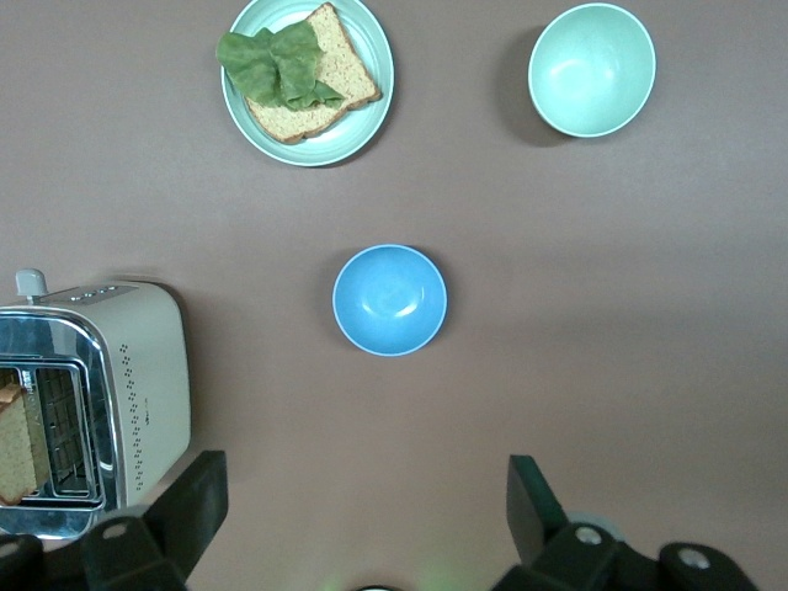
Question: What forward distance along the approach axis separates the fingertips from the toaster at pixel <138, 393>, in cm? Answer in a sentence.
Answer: The toaster at pixel <138, 393> is 34.7 cm ahead.

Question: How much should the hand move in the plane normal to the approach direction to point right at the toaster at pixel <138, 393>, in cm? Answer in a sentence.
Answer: You'd move 27.3 cm left and 6.9 cm down.

